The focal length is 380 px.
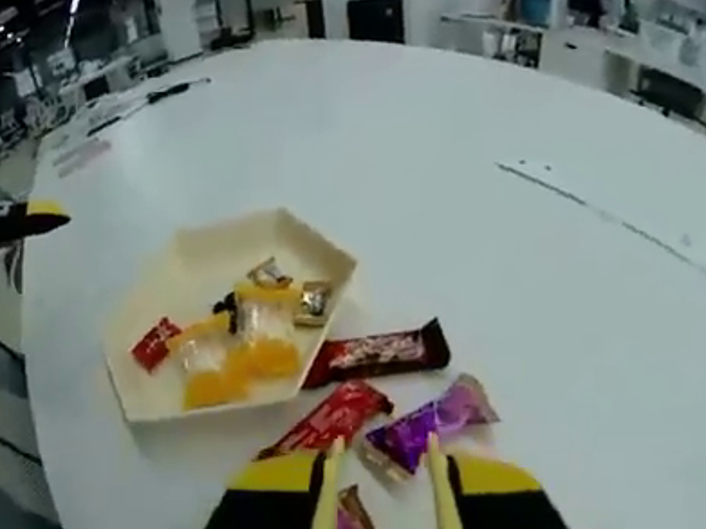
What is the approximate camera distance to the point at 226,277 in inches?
12.83

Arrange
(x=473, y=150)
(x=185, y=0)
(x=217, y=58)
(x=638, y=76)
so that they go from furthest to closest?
(x=185, y=0) > (x=638, y=76) > (x=217, y=58) > (x=473, y=150)

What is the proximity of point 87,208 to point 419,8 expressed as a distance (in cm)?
273.0

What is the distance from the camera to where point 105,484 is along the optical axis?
19.3cm

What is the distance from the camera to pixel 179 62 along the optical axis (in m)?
5.089

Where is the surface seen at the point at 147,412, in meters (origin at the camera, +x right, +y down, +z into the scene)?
(-0.148, 0.101, 0.225)

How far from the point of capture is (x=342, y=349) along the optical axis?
24.9 centimetres

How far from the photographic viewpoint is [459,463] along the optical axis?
0.307ft

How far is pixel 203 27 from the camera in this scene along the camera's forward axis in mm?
5003

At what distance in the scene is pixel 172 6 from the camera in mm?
4524

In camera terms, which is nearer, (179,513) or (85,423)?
(179,513)

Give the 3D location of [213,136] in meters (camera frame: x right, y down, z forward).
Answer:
(-0.251, -0.230, 0.622)

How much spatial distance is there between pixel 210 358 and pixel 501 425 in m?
0.191

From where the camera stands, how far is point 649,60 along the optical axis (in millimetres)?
1388

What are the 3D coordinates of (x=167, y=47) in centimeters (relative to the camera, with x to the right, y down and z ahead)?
(-301.9, -346.5, 481.3)

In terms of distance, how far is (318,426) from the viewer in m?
0.209

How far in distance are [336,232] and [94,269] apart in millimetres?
294

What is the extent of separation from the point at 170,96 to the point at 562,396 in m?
1.206

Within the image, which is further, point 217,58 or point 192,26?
point 192,26

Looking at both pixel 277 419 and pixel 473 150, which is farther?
pixel 473 150

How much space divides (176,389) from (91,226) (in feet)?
1.181

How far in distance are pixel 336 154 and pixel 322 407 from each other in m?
0.364

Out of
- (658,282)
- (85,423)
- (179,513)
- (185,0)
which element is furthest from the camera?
(185,0)
